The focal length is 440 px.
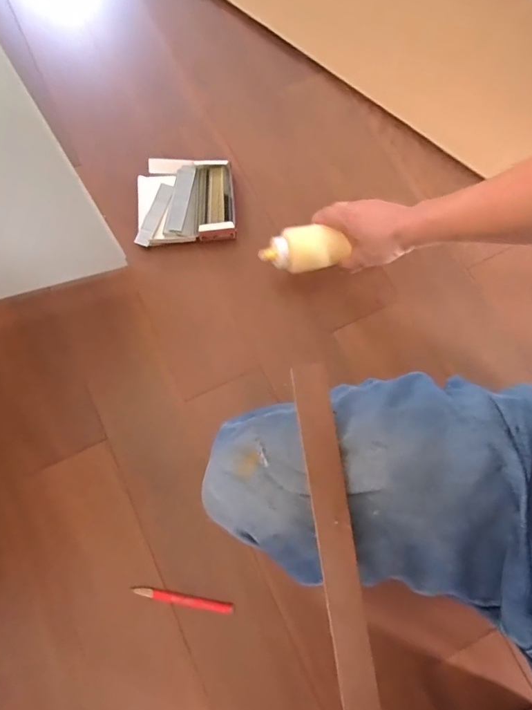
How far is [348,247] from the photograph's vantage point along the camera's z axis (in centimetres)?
63.1

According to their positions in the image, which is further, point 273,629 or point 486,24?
point 486,24

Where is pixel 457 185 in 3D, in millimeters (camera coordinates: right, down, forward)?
(326, -287, 757)

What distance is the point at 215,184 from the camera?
0.731 metres

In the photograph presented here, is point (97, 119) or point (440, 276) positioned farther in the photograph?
point (97, 119)

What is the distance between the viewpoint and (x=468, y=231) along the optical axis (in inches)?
19.42

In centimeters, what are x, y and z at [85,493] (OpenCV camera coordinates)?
(-24.9, 19.1, 60.8)

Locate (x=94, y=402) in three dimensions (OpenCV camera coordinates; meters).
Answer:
(-0.251, 0.070, 0.647)

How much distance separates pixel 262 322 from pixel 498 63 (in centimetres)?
80.1

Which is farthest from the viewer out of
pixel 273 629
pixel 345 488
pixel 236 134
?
pixel 236 134

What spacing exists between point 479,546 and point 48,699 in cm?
55.3

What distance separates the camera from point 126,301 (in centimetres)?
68.5

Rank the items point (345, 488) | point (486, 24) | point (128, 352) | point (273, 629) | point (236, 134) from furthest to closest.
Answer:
point (486, 24)
point (236, 134)
point (128, 352)
point (273, 629)
point (345, 488)

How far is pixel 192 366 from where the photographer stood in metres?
0.671

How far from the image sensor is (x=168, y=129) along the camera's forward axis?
79.6 centimetres

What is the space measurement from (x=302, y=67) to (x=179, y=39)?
0.245 m

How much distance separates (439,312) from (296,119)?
410 millimetres

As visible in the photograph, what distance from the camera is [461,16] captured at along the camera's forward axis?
91.2cm

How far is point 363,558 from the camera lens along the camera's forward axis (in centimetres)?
42.9

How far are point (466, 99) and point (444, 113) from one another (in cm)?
4.9

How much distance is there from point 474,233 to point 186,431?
45.3 cm

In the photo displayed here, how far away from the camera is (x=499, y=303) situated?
0.711 m

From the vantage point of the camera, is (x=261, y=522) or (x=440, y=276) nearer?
(x=261, y=522)
